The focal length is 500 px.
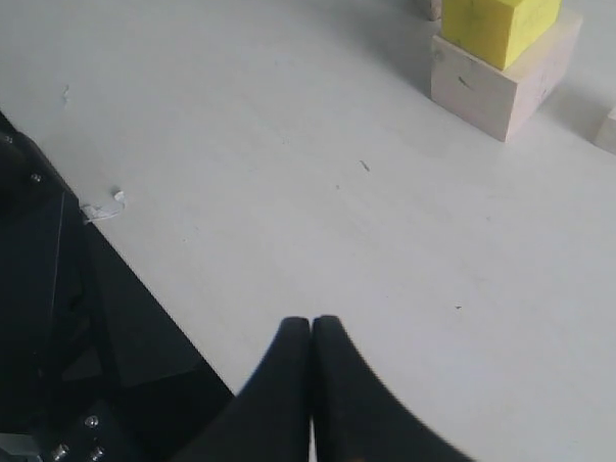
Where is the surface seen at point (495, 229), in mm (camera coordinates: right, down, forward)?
(153, -1, 412)

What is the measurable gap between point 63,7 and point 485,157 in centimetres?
58.5

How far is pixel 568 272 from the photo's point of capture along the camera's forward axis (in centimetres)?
38.6

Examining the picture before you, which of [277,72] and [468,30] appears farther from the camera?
[277,72]

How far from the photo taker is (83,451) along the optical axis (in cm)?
36.9

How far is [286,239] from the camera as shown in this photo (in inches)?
17.72

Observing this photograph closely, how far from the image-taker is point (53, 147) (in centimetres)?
56.4

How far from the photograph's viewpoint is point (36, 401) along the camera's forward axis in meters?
0.439

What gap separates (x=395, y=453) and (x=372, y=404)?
1.4cm

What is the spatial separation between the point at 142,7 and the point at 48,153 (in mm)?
225

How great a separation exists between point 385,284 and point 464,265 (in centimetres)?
6.4

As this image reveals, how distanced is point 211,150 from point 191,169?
28mm

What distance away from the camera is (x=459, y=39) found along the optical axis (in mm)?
390

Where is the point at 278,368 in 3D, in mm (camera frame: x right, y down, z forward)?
(-5, 25, 91)

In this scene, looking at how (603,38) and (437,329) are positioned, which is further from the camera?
(603,38)

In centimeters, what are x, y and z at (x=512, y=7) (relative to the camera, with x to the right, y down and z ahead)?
(13.4, -14.7, 33.1)

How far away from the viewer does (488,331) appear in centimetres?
38.1

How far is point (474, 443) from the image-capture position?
0.353m

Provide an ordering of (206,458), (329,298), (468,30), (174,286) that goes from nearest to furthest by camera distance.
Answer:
(206,458)
(468,30)
(329,298)
(174,286)

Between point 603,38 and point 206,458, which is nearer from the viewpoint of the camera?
point 206,458

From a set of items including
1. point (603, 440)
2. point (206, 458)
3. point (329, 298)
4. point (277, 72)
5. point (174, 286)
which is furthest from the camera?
point (277, 72)

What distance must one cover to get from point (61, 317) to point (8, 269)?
7.1 centimetres

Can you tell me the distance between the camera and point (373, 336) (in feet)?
1.305
